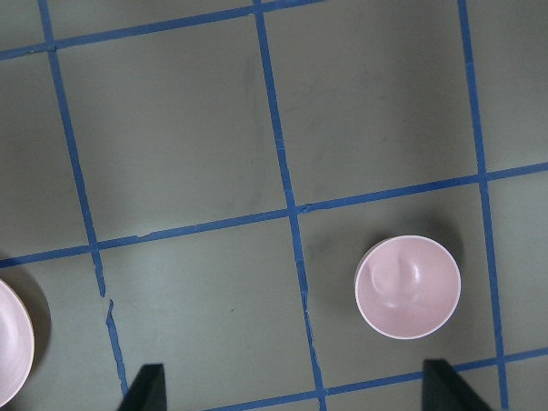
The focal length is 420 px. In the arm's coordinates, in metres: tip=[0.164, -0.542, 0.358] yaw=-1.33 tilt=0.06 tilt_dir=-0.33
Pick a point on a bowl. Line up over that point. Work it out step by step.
Bowl: at (408, 276)
Where the gripper would land: (263, 250)
Offset right in the image ≈ 0.179 m
Offset up in the image ≈ -0.038 m
Image right, in the arm's axes = (cos(yaw), sin(yaw)) = (cos(-1.33), sin(-1.33)) = (0.238, -0.971)
Image up, in the arm's axes = (-sin(yaw), cos(yaw)) = (0.971, 0.238)
Move = offset right × image right + offset up × image up = 0.179 × (0.238, -0.971) + (-0.038) × (0.971, 0.238) = (0.006, -0.183) m
Target = tip + move = (0.164, -0.542) + (0.006, -0.183) = (0.170, -0.725) m
Length of the move = √(0.006² + (-0.183)²) = 0.183 m
Lined up before moving (within 0.02 m)? 0.183 ≥ 0.02, so no
